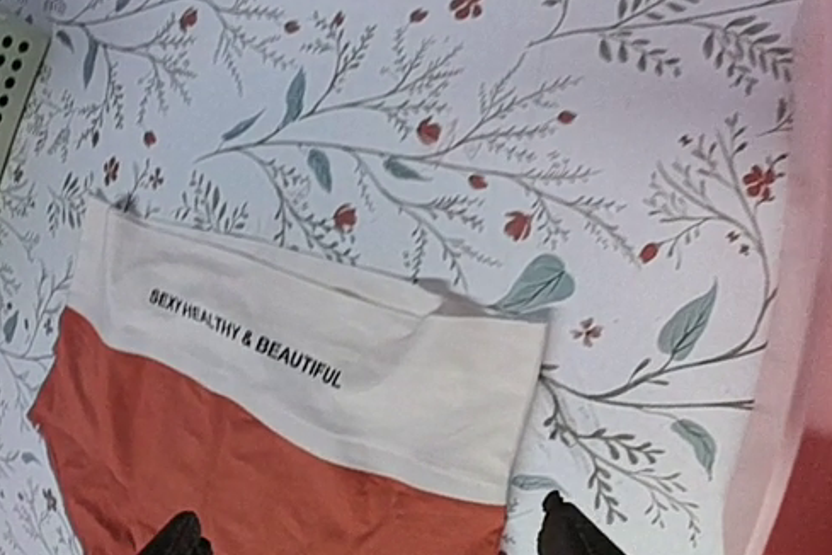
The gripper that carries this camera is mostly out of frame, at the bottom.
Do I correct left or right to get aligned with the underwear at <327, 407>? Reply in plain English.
Going by the photo, left.

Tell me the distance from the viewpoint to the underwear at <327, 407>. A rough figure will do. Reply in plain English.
About 0.25 m.

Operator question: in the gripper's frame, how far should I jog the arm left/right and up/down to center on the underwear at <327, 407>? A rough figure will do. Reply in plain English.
It's 0.02 m left and 0.09 m down in the gripper's frame.

